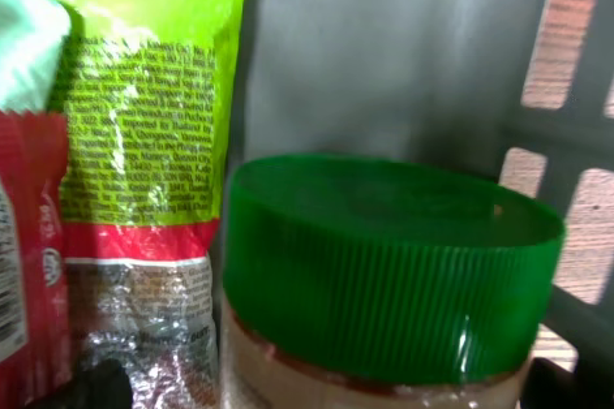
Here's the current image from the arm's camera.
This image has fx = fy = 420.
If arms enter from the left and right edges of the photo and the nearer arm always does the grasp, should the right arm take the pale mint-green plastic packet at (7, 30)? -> No.
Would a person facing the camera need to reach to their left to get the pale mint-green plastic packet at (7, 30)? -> No.
